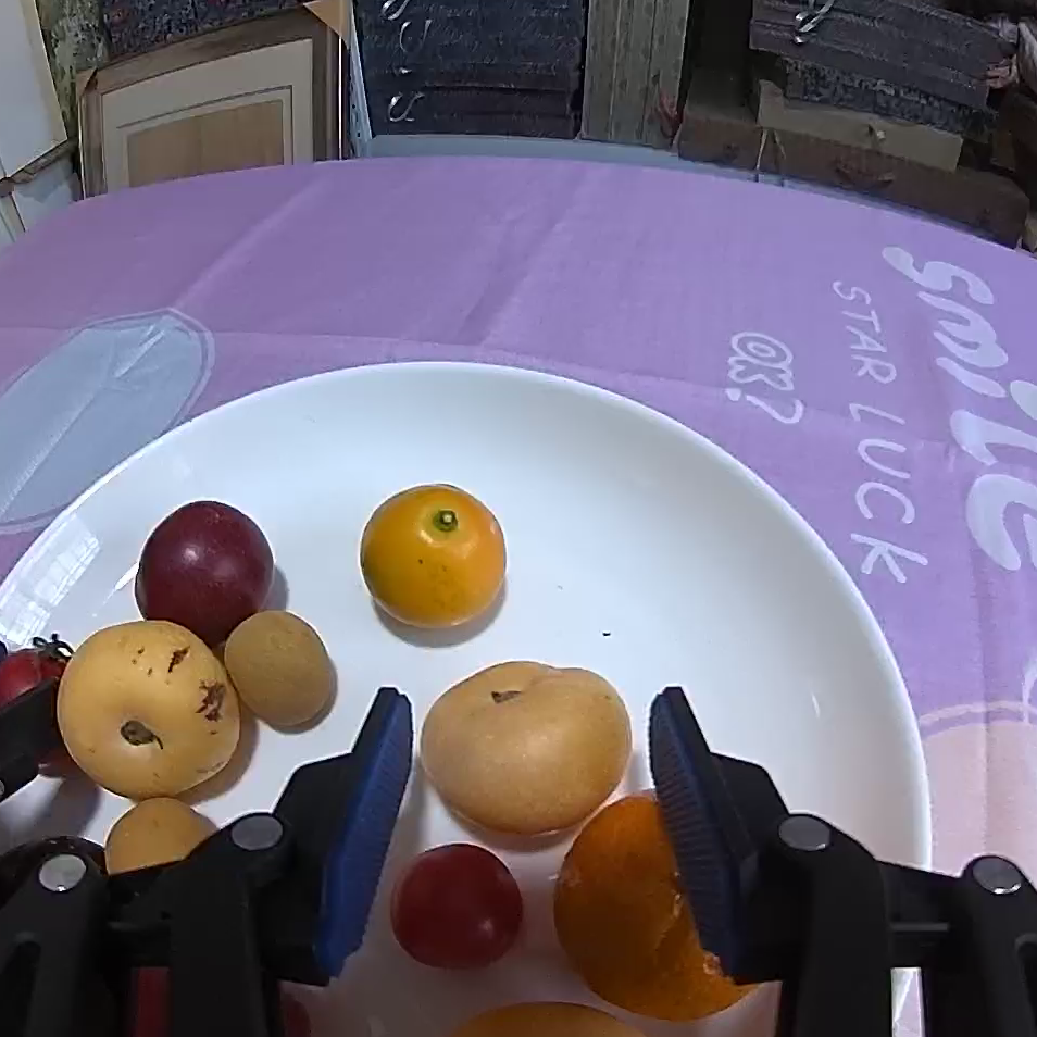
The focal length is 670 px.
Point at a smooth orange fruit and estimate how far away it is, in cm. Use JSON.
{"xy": [432, 545], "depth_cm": 15.6}
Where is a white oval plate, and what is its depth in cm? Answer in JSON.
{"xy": [656, 564], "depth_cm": 18.4}
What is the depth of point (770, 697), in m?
0.155
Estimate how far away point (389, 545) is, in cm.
15.9
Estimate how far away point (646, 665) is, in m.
0.174
